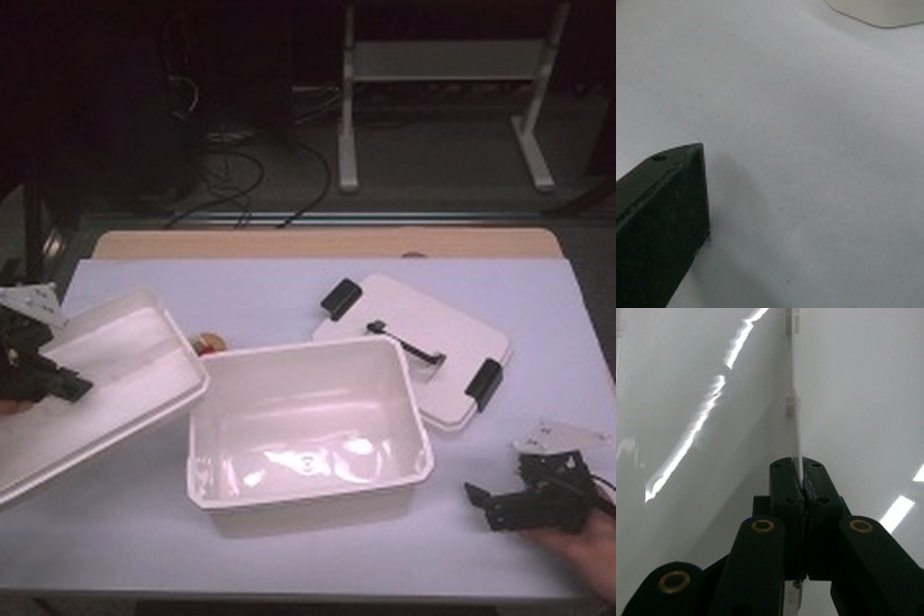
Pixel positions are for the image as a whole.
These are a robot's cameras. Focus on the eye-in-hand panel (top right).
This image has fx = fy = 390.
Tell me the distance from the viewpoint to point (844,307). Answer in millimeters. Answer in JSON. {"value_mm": 91}
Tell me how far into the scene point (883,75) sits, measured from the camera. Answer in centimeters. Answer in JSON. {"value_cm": 11.4}
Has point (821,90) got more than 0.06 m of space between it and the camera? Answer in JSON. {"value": true}
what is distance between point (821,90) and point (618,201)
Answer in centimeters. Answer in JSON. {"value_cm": 6.7}
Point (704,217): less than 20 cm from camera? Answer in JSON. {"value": true}
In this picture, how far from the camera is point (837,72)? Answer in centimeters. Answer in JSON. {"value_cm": 11.7}
